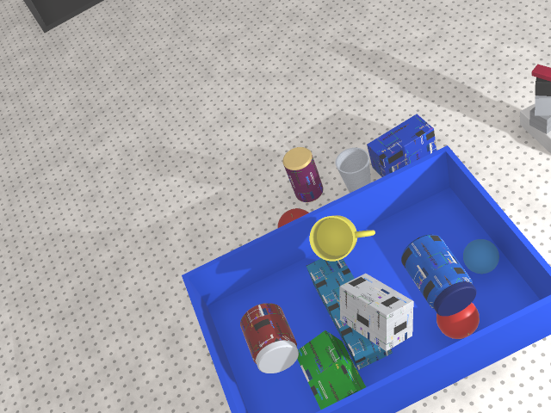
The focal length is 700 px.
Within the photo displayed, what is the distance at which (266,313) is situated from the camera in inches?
50.29

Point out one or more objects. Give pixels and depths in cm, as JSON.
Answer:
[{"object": "mug", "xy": [335, 237], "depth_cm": 137.5}]

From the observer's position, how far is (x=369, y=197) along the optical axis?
143.1 centimetres

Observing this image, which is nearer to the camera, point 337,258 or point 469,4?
point 337,258

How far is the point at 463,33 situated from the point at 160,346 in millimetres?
1087

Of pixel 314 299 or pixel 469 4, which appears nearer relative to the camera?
pixel 314 299

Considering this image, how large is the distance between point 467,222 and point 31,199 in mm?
1119

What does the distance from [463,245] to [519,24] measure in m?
0.686

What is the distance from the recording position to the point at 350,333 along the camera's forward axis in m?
1.270

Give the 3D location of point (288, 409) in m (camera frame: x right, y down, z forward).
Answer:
(0.025, 0.374, 1.292)

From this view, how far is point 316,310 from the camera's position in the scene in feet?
4.612

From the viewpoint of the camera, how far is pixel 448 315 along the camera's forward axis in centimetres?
122.6

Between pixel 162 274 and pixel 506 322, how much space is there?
760 mm

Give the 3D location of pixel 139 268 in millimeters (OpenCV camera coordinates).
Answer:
(-312, 143, 1600)

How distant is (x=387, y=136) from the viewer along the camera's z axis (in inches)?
60.59

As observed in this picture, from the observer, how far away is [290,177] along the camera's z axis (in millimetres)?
1532

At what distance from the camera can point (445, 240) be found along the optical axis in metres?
1.426
